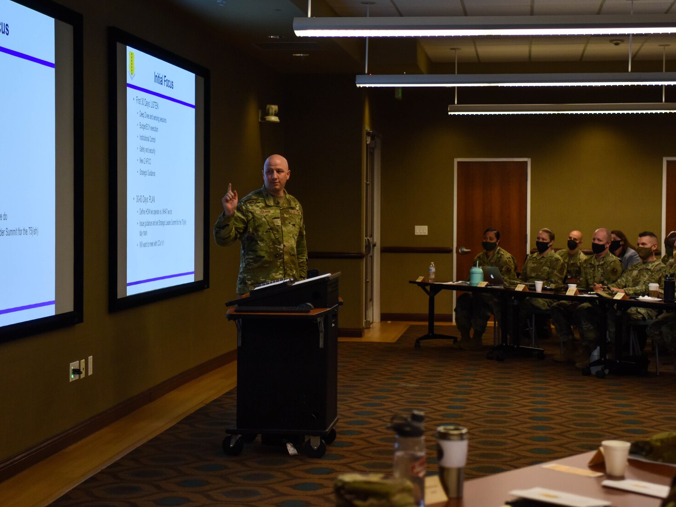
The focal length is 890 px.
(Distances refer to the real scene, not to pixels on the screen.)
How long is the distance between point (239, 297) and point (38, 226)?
53.1 inches

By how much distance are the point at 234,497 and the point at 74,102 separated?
8.71 feet

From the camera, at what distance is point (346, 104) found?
10828mm

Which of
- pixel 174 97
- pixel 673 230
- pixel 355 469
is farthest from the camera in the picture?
pixel 673 230

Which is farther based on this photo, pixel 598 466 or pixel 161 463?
pixel 161 463

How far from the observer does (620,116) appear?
1247 centimetres

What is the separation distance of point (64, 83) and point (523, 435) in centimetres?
365

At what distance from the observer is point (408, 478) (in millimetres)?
2018

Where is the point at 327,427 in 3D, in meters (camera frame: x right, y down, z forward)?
(-0.06, 1.02, 5.23)

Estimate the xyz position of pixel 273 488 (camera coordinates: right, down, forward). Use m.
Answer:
(-0.33, 1.21, 4.61)

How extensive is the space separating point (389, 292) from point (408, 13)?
486 centimetres

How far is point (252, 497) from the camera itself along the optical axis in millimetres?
4456

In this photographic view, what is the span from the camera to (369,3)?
8752 millimetres

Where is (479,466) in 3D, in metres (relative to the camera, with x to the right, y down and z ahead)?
(0.80, 1.19, 4.99)

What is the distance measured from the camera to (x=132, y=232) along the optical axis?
6439 millimetres

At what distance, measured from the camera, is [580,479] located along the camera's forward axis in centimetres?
229

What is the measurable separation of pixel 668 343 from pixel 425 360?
2.42m

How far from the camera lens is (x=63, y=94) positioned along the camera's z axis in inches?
214

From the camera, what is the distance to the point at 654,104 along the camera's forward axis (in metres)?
10.4

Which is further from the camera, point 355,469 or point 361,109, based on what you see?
point 361,109

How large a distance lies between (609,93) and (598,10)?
3.73 meters

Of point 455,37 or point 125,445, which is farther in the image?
point 455,37

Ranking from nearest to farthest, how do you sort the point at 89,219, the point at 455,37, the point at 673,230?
the point at 89,219
the point at 455,37
the point at 673,230
